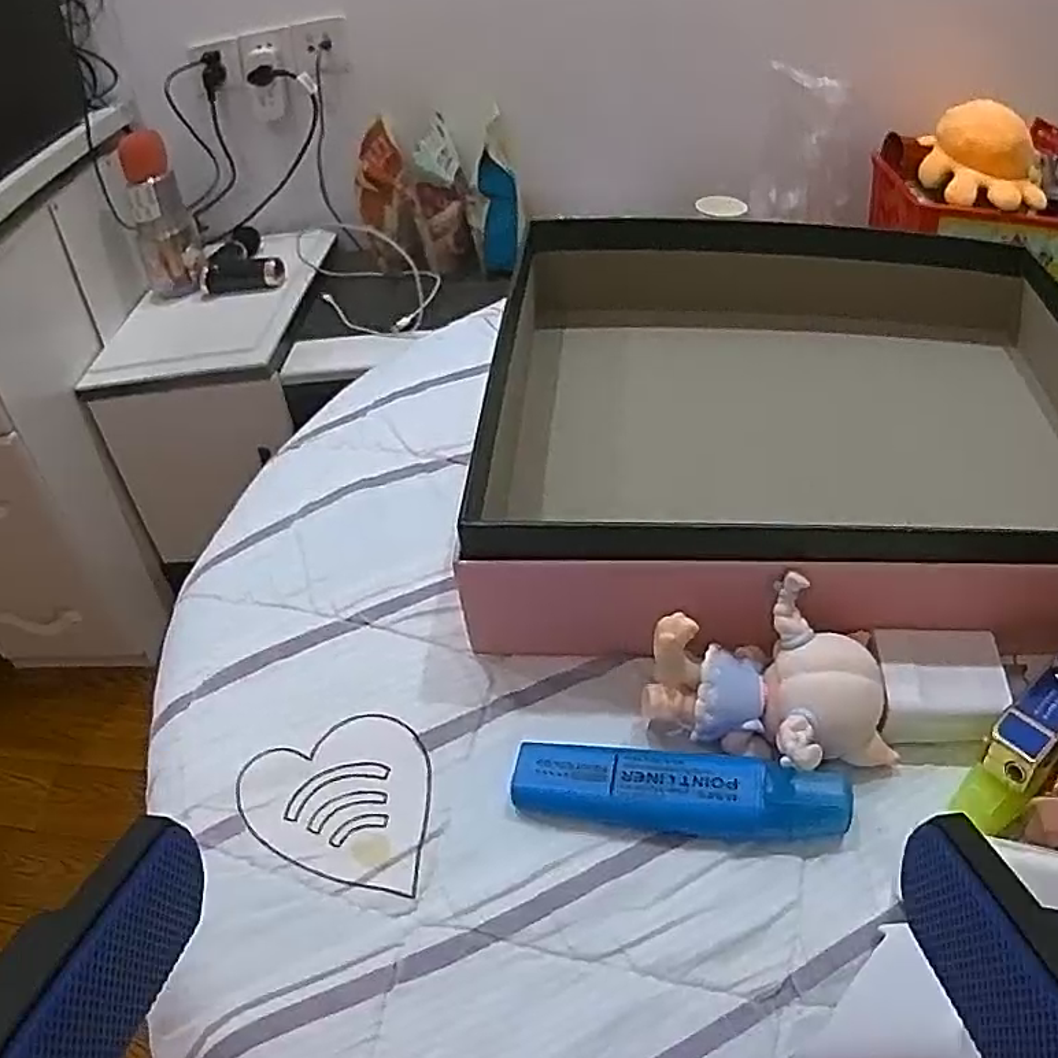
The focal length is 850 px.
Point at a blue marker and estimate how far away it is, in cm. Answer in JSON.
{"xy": [621, 787], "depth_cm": 24.6}
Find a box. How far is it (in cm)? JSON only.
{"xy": [713, 409], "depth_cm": 38.5}
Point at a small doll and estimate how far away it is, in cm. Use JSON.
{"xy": [812, 706], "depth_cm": 24.4}
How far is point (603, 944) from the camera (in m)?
0.223
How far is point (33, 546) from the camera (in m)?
1.031
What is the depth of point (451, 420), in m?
0.393
